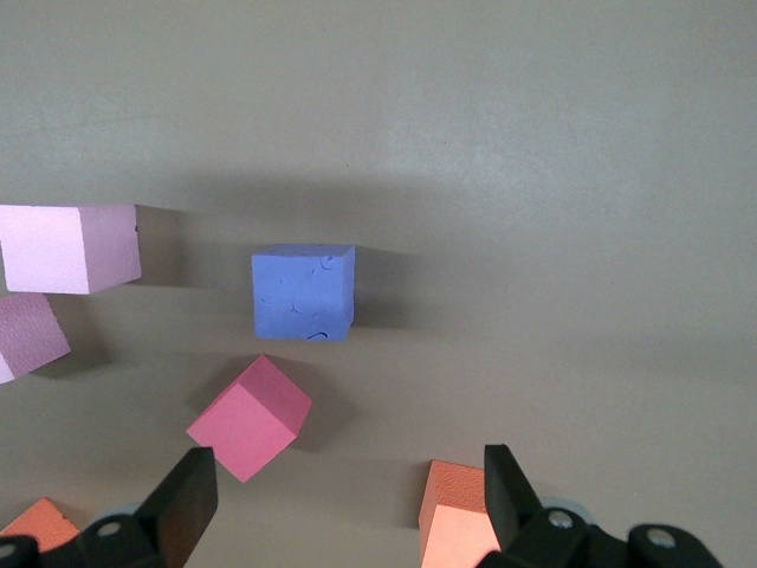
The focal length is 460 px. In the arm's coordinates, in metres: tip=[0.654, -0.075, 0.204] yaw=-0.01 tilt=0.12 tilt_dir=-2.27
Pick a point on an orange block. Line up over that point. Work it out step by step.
Orange block: pixel (458, 537)
Going straight down, the gripper lands at: (384, 306)
Error right in the picture: about 0.058 m
Error up in the picture: about -0.164 m
Picture right, in the arm's axes = (cos(yaw), sin(yaw)) = (cos(-0.01), sin(-0.01)) = (1.000, -0.010)
Picture up, in the arm's axes = (-sin(yaw), cos(yaw)) = (0.010, 1.000)
Move = error right * picture right + error up * picture up = 0.058 * (1.000, -0.010) + (-0.164) * (0.010, 1.000) = (0.056, -0.165) m
Goal = tip + move = (0.654, -0.075) + (0.056, -0.165) = (0.710, -0.240) m
Length of the move = sqrt(0.056^2 + (-0.165)^2) = 0.174 m
Lined up before the move (within 0.02 m)? 0.174 >= 0.02, so no
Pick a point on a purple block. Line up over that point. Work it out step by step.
Purple block: pixel (32, 342)
Going straight down, the gripper lands at: (384, 306)
Error right in the picture: about -0.275 m
Error up in the picture: about -0.021 m
Picture right, in the arm's axes = (cos(yaw), sin(yaw)) = (cos(-0.01), sin(-0.01)) = (1.000, -0.010)
Picture up, in the arm's axes = (-sin(yaw), cos(yaw)) = (0.010, 1.000)
Move = error right * picture right + error up * picture up = -0.275 * (1.000, -0.010) + (-0.021) * (0.010, 1.000) = (-0.275, -0.018) m
Goal = tip + move = (0.654, -0.075) + (-0.275, -0.018) = (0.379, -0.093) m
Length of the move = sqrt((-0.275)^2 + (-0.018)^2) = 0.276 m
Lined up before the move (within 0.02 m)? 0.276 >= 0.02, so no
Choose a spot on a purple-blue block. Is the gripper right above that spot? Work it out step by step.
Purple-blue block: pixel (303, 283)
Going straight down, the gripper lands at: (384, 306)
Error right in the picture: about -0.050 m
Error up in the picture: about 0.031 m
Picture right, in the arm's axes = (cos(yaw), sin(yaw)) = (cos(-0.01), sin(-0.01)) = (1.000, -0.010)
Picture up, in the arm's axes = (-sin(yaw), cos(yaw)) = (0.010, 1.000)
Move = error right * picture right + error up * picture up = -0.050 * (1.000, -0.010) + 0.031 * (0.010, 1.000) = (-0.050, 0.032) m
Goal = tip + move = (0.654, -0.075) + (-0.050, 0.032) = (0.604, -0.043) m
Length of the move = sqrt((-0.050)^2 + 0.032^2) = 0.059 m
Lined up (within 0.02 m)? 0.059 >= 0.02, so no
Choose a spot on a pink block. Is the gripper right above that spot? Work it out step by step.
Pink block: pixel (256, 417)
Going straight down, the gripper lands at: (384, 306)
Error right in the picture: about -0.090 m
Error up in the picture: about -0.067 m
Picture right, in the arm's axes = (cos(yaw), sin(yaw)) = (cos(-0.01), sin(-0.01)) = (1.000, -0.010)
Picture up, in the arm's axes = (-sin(yaw), cos(yaw)) = (0.010, 1.000)
Move = error right * picture right + error up * picture up = -0.090 * (1.000, -0.010) + (-0.067) * (0.010, 1.000) = (-0.091, -0.066) m
Goal = tip + move = (0.654, -0.075) + (-0.091, -0.066) = (0.563, -0.141) m
Length of the move = sqrt((-0.091)^2 + (-0.066)^2) = 0.112 m
Lined up (within 0.02 m)? 0.112 >= 0.02, so no
